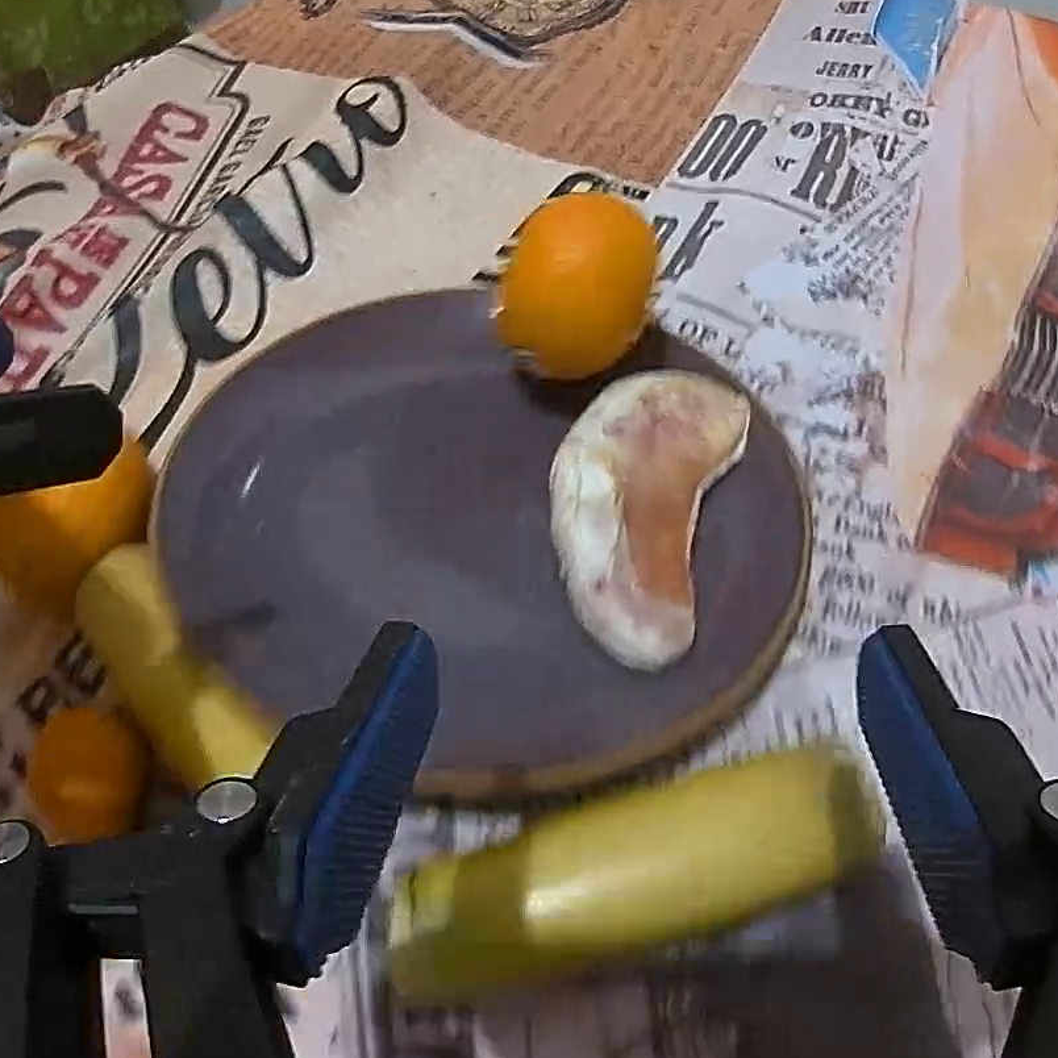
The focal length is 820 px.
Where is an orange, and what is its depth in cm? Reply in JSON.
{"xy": [574, 292], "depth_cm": 24.5}
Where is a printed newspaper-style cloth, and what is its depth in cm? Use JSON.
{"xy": [946, 226], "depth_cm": 32.6}
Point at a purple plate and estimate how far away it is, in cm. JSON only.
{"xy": [362, 477], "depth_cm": 24.5}
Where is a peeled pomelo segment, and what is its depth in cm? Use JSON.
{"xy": [654, 441], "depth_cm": 24.7}
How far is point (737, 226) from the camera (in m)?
0.34
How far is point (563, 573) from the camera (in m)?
0.21
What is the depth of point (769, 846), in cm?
15.8
